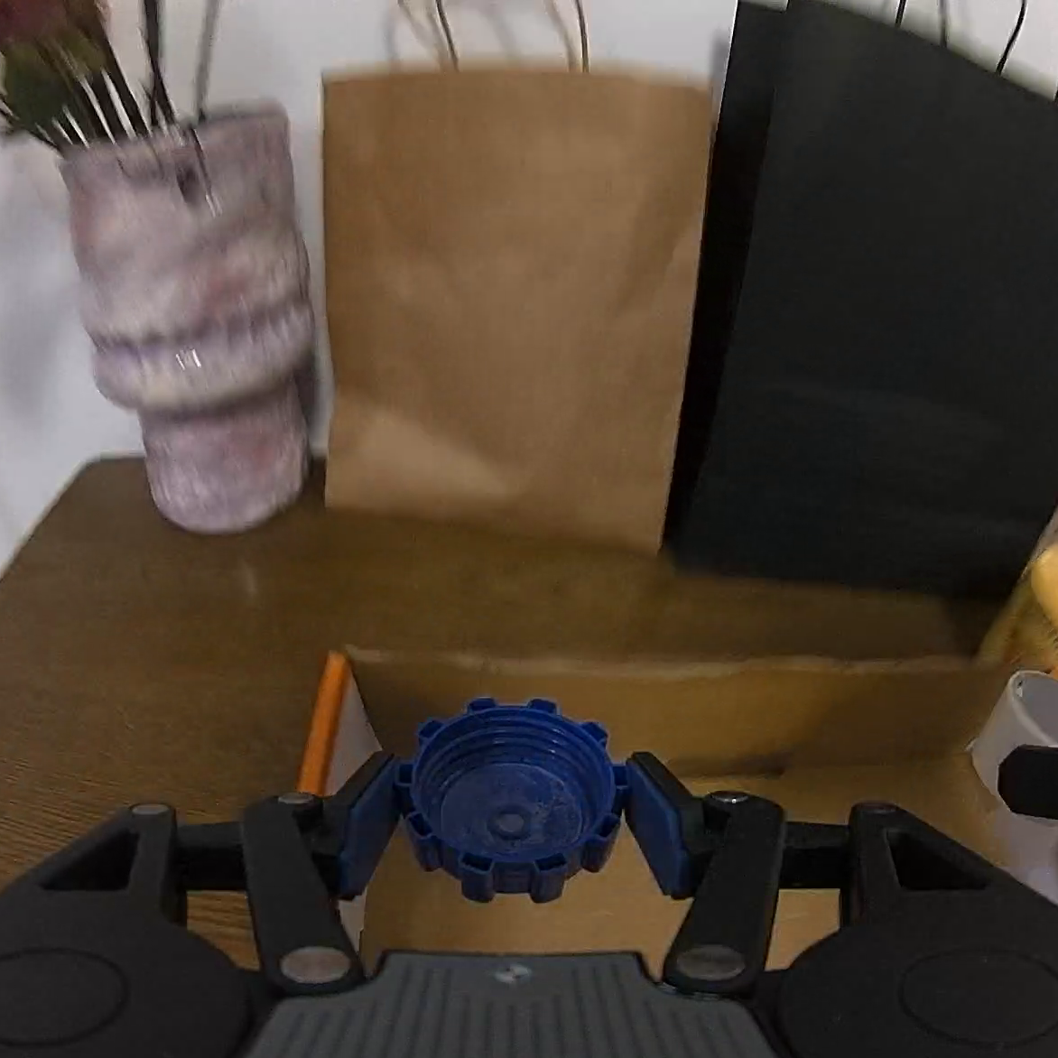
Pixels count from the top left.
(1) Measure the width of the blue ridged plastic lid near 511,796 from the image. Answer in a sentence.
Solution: My estimate is 1.8 inches.
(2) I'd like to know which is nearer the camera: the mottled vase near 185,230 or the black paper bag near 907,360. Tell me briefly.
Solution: The mottled vase.
